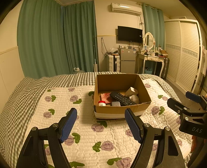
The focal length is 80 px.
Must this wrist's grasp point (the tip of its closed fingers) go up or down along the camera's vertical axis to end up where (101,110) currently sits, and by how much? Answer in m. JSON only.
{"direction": "down", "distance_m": 0.041}

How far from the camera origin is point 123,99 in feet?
1.136

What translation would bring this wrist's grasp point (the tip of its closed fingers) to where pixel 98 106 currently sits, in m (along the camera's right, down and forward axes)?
(-0.005, 0.023, 0.121)

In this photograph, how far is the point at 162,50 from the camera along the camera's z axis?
1565 mm

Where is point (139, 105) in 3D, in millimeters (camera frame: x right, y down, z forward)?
(138, 61, 250)

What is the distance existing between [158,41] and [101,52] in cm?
184.1

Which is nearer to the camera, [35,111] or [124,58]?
[35,111]

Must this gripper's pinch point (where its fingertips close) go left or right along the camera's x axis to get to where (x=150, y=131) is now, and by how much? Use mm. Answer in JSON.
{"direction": "right", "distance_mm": 51}

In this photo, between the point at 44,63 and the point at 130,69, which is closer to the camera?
the point at 44,63

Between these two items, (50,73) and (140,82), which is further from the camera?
(50,73)

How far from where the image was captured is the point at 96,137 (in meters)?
0.250

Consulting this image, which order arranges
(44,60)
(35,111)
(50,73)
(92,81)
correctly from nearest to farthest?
1. (35,111)
2. (92,81)
3. (44,60)
4. (50,73)

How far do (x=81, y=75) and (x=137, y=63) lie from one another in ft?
6.574

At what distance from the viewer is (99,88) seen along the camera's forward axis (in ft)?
1.417

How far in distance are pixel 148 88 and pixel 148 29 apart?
7.550ft

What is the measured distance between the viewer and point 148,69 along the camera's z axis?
1.912 metres

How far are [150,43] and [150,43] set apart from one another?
13mm

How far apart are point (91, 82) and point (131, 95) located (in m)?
0.257

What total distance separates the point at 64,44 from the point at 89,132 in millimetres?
2294

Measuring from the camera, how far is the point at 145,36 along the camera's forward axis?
1616 mm

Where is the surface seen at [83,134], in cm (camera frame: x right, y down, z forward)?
(-6.2, 17.1, 25.6)

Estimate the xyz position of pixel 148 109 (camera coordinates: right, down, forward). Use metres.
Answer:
(0.226, 0.102, 0.315)

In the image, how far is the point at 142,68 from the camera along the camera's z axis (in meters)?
1.888

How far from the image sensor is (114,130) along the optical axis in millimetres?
273

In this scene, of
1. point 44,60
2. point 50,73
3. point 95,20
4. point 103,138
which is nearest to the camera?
point 103,138

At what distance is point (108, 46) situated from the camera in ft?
6.323

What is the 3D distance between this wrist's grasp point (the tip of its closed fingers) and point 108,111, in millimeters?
145
